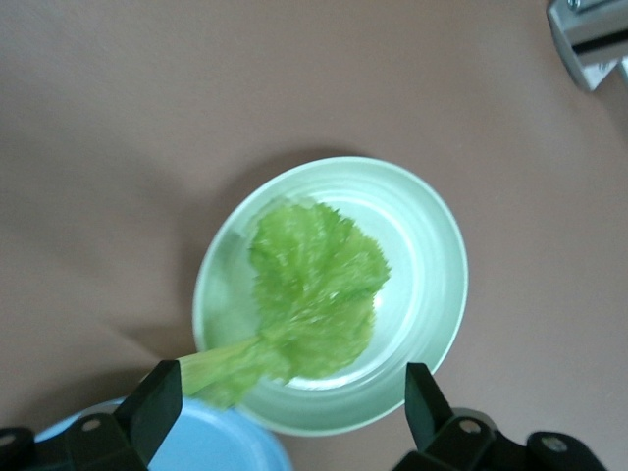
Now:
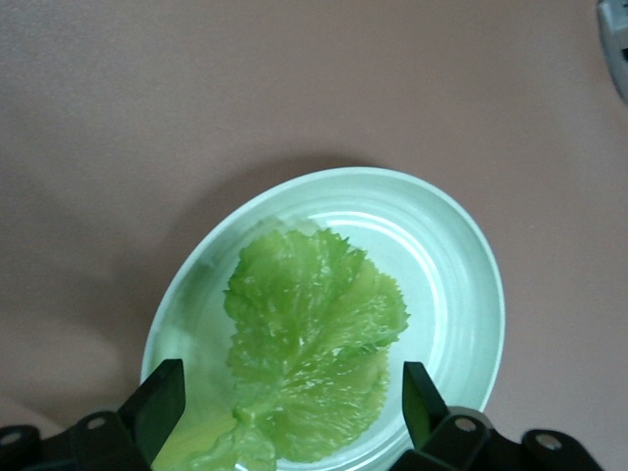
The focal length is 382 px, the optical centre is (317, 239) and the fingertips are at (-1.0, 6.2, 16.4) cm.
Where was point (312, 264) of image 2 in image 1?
[311, 229]
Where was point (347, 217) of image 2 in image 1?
[339, 194]
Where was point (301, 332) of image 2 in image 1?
[305, 280]
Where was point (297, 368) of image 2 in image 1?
[303, 307]
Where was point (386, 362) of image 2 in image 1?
[372, 306]
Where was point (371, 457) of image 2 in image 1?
[365, 380]
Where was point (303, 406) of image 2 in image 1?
[309, 336]
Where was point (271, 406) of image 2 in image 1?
[285, 334]
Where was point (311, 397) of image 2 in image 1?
[315, 329]
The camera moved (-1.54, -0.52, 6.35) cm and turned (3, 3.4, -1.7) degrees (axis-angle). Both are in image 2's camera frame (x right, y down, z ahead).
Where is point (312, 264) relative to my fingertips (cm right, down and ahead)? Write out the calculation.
In image 1: (311, 229)
Lens distortion: small
With the camera's turn undone = (311, 229) rotated by (-3, -3.4, 1.7) degrees = (288, 248)
Shift in x = 288 − 312 = -24 px
Pixels from centre = 288 − 317 = -29 px
Depth = (focal length × move right − pixels from centre × move ahead) ÷ shift = (382 × (-1.54) − (-29) × 6.35) ÷ (-24) = (-588.28 − (-184.15)) ÷ (-24) = -404.13 ÷ (-24) = 16.8 cm
Right of the camera = (x − centre x) × depth ÷ focal length = (312 − 317) × 16.8 ÷ 382 = -0.2 cm
Down from the camera = (y − centre y) × depth ÷ focal length = (264 − 239) × 16.8 ÷ 382 = 1.1 cm
Offset = (right, down, depth) − fingertips = (-0.2, 1.1, 16.8) − (-1.0, 6.2, 16.4) = (0.8, -5.1, 0.4) cm
Between the fingers? no
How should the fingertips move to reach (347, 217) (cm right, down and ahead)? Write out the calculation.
In image 1: (339, 194)
Lens distortion: small
With the camera's turn undone = (339, 194) rotated by (-3, -3.4, 1.7) degrees = (317, 215)
Shift in x = 317 − 347 = -30 px
Pixels from centre = 317 − 317 = 0 px
Depth = (focal length × move right − pixels from centre × move ahead) ÷ shift = (382 × (-1.54) − 0 × 6.35) ÷ (-30) = (-588.28 − 0) ÷ (-30) = -588.28 ÷ (-30) = 19.6 cm
Right of the camera = (x − centre x) × depth ÷ focal length = (347 − 317) × 19.6 ÷ 382 = 1.5 cm
Down from the camera = (y − centre y) × depth ÷ focal length = (217 − 239) × 19.6 ÷ 382 = -1.1 cm
Offset = (right, down, depth) − fingertips = (1.5, -1.1, 19.6) − (-1.0, 6.2, 16.4) = (2.5, -7.3, 3.2) cm
Between the fingers? no
